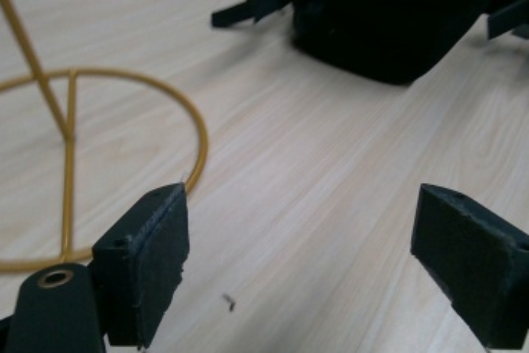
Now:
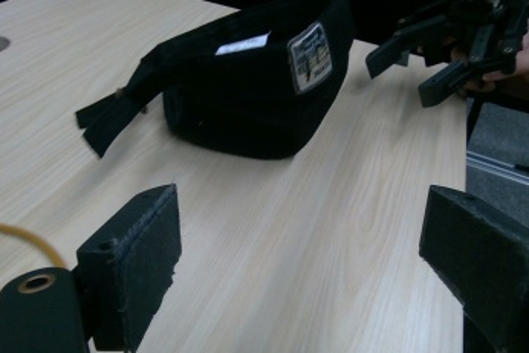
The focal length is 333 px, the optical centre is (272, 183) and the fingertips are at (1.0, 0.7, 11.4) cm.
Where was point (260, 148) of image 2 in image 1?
[380, 70]
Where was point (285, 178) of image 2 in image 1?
[400, 100]
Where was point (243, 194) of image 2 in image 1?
[360, 104]
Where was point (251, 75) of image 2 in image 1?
out of view
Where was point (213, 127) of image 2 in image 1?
[340, 40]
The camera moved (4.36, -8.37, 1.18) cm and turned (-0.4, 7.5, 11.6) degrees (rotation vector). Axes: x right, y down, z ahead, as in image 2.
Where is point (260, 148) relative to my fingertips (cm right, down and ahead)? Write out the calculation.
Match in image 1: (380, 70)
Lens distortion: small
Corrected for the turn = (380, 70) rotated by (0.4, -7.5, -11.6) degrees = (310, 56)
Shift in y = 56 - 148 = -92 px
Pixels from centre = 56 - 183 = -127 px
Depth = (focal length * move down - pixels from centre * move ahead) / shift = (333 * (-8.37) - (-127) * 1.18) / (-92) = (-2787.21 - (-149.86)) / (-92) = -2637.35 / (-92) = 28.7 cm
Right of the camera = (x - centre x) * depth / focal length = (260 - 272) * 28.7 / 333 = -1.0 cm
Down from the camera = (y - centre y) * depth / focal length = (148 - 183) * 28.7 / 333 = -3.0 cm
From the fingertips = (right, down, depth) - fingertips = (-1.0, -3.0, 28.7) - (1.0, 0.7, 11.4) = (-2.0, -3.7, 17.3) cm
Would the fingertips close on that exact spot? no
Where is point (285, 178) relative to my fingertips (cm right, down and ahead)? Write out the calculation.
Match in image 1: (400, 100)
Lens distortion: small
Corrected for the turn = (400, 100) rotated by (0.4, -7.5, -11.6) degrees = (334, 82)
Shift in y = 82 - 178 = -96 px
Pixels from centre = 82 - 183 = -101 px
Depth = (focal length * move down - pixels from centre * move ahead) / shift = (333 * (-8.37) - (-101) * 1.18) / (-96) = (-2787.21 - (-119.18)) / (-96) = -2668.03 / (-96) = 27.8 cm
Right of the camera = (x - centre x) * depth / focal length = (285 - 272) * 27.8 / 333 = 1.1 cm
Down from the camera = (y - centre y) * depth / focal length = (178 - 183) * 27.8 / 333 = -0.4 cm
From the fingertips = (right, down, depth) - fingertips = (1.1, -0.4, 27.8) - (1.0, 0.7, 11.4) = (0.1, -1.1, 16.4) cm
Would the fingertips close on that exact spot? no
